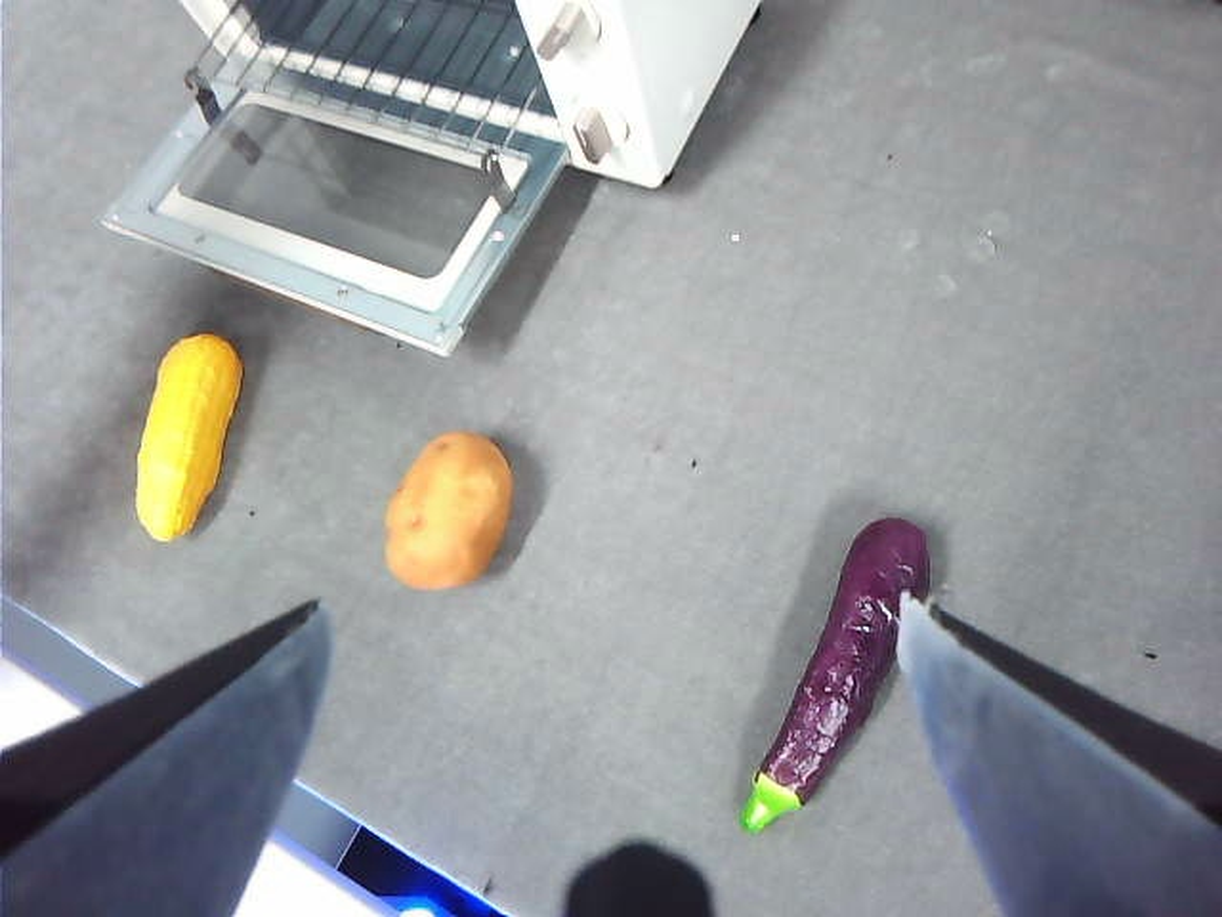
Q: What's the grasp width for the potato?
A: approx. 0.067 m
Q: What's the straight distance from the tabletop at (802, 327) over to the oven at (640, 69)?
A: approx. 0.172 m
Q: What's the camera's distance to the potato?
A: approx. 0.460 m
